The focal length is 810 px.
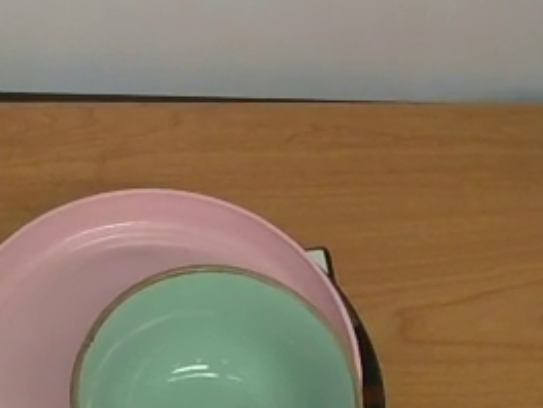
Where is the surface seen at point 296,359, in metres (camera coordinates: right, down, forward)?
(0.010, 0.069, 0.365)

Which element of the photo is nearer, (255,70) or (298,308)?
(298,308)

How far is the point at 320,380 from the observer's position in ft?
1.17

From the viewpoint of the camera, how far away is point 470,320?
0.50 meters

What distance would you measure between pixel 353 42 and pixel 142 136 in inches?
6.78

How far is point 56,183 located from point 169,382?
0.692 ft

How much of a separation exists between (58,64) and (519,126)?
35.2 centimetres

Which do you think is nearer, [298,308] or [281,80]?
[298,308]

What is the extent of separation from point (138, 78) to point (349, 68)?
0.531 feet

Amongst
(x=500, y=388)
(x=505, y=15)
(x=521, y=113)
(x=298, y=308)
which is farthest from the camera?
(x=521, y=113)

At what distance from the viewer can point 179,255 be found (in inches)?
17.32

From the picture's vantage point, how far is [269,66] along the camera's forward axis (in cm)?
61.1

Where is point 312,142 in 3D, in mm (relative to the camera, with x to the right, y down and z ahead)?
(29, -45, 584)

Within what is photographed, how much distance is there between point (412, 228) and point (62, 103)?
0.869 feet

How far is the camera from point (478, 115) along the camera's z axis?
2.058 ft

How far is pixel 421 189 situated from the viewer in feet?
1.86

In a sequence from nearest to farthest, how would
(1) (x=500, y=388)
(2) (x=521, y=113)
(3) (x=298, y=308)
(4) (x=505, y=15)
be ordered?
1. (3) (x=298, y=308)
2. (1) (x=500, y=388)
3. (4) (x=505, y=15)
4. (2) (x=521, y=113)

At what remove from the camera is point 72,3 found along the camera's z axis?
547mm

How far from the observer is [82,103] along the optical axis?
581mm

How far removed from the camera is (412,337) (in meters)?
0.48

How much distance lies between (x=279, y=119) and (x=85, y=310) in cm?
24.0

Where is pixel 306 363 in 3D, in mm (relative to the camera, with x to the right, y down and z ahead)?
(15, 70, 362)
